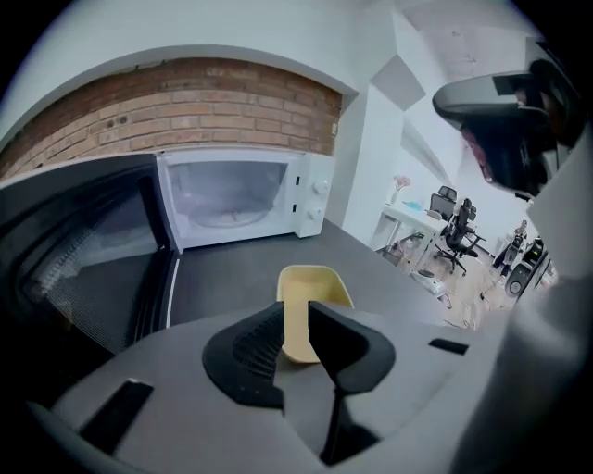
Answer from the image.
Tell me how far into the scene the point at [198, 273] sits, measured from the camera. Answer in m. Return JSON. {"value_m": 0.266}
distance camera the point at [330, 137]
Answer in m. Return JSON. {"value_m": 0.703}
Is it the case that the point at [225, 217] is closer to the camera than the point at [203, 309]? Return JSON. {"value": false}
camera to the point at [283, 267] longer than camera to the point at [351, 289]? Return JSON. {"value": true}
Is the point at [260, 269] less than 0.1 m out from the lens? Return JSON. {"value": false}
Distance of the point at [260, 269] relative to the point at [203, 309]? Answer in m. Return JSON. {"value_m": 0.145}
